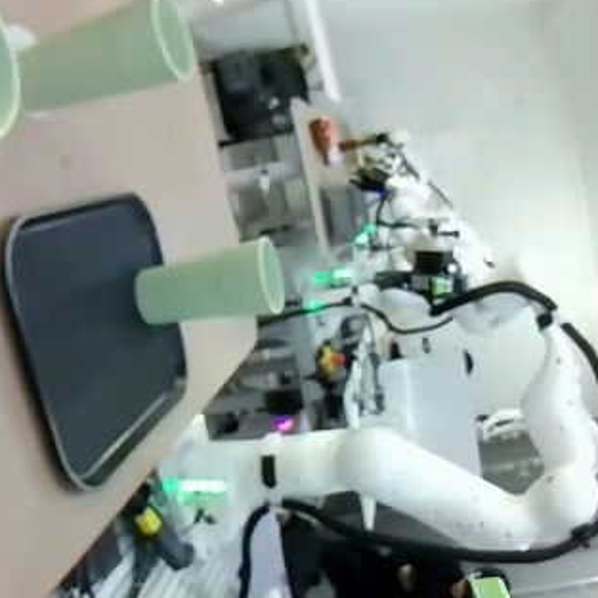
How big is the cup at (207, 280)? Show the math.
Real span ≈ 16.8 cm
Edge pixels: (137, 287), (282, 274)
Span in the image = sqrt((282 - 137)^2 + (287 - 274)^2) = 146 px
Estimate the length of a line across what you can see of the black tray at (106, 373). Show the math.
Real span ≈ 26.0 cm
Edge pixels: (68, 211), (127, 456)
Span in the image = sqrt((127 - 68)^2 + (456 - 211)^2) = 252 px
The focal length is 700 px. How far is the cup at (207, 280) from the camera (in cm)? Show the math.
Distance = focal length * real span / span in the image = 700 * 16.8 / 146 = 80.5 cm
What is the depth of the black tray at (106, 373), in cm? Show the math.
Distance = focal length * real span / span in the image = 700 * 26.0 / 252 = 72.2 cm
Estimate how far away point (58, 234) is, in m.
0.658
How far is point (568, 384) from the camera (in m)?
1.110
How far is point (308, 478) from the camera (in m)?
1.137
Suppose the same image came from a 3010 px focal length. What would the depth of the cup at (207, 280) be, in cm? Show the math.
Distance = focal length * real span / span in the image = 3010 * 16.8 / 146 = 346.4 cm
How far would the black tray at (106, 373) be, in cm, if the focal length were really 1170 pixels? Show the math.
Distance = focal length * real span / span in the image = 1170 * 26.0 / 252 = 120.7 cm
